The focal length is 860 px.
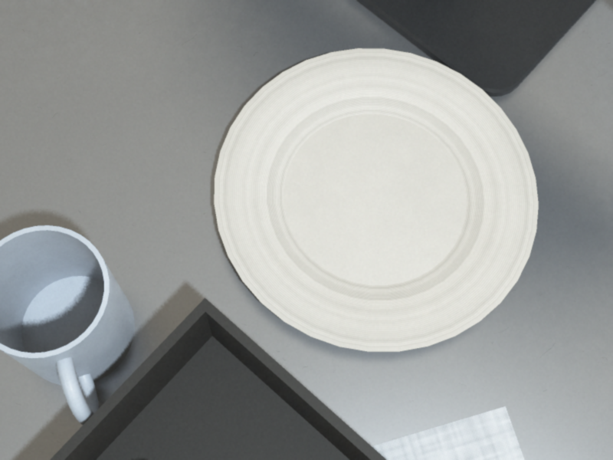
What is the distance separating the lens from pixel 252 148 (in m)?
0.64

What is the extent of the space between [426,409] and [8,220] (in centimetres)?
32.8

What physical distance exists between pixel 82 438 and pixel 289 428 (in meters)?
0.14

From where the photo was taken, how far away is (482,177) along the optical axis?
64.5 cm

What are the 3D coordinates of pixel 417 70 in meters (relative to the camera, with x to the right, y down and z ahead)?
(0.086, -0.124, 0.666)

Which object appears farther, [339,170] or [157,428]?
[339,170]

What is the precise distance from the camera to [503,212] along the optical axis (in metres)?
0.63

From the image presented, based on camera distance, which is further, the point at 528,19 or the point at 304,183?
the point at 528,19

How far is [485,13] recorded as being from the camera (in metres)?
0.69

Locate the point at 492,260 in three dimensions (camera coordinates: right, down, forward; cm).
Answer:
(13.4, 2.2, 62.1)

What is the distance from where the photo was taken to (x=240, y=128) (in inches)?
25.30

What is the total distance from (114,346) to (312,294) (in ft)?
0.46

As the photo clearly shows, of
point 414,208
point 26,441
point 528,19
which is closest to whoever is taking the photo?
point 26,441

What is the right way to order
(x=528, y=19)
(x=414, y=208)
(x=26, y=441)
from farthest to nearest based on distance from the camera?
(x=528, y=19) > (x=414, y=208) > (x=26, y=441)

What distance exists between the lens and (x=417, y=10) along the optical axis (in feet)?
2.26

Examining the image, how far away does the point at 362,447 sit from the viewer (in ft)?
1.68

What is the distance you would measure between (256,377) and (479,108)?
264 millimetres

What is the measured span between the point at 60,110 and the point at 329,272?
0.789ft

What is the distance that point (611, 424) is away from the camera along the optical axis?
59.8 cm

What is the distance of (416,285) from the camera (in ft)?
2.03

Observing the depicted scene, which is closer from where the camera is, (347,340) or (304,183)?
(347,340)

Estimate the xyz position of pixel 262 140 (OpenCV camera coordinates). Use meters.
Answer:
(-0.033, -0.067, 0.644)

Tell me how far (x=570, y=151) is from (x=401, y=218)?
5.77 inches
